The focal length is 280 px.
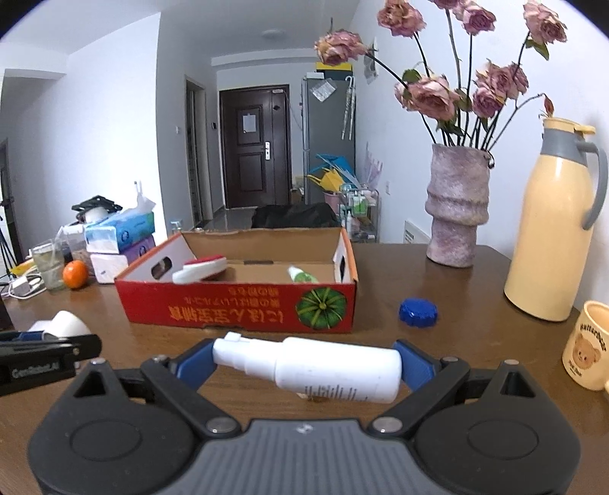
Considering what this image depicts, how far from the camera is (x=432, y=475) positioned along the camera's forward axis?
0.04 meters

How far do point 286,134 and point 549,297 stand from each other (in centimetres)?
475.1

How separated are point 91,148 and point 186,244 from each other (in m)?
2.97

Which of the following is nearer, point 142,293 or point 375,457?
point 375,457

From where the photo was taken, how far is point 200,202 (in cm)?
382.9

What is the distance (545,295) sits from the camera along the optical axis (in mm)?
321

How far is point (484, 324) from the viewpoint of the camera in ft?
1.12

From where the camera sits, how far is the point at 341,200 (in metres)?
2.21

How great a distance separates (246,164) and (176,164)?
1.86 metres

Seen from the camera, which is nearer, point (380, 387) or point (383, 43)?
point (380, 387)

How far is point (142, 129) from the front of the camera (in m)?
2.21

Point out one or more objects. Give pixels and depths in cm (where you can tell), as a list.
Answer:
- bear mug [588,356]
- white spray bottle [316,368]: 11.5 cm
- vase [457,206]: 46.8 cm
- yellow thermos [552,240]
- blue cap [419,312]: 35.4 cm
- red box [244,308]: 33.6 cm

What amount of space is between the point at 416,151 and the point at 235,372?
4.608 feet

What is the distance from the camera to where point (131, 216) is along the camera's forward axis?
478mm

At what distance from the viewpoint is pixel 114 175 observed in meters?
2.36

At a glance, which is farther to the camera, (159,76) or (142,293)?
(159,76)

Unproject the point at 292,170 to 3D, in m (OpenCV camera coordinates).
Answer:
(-0.235, -1.792, 4.612)

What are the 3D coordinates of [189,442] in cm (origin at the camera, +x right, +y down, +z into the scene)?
(-2.4, 3.4, 4.7)
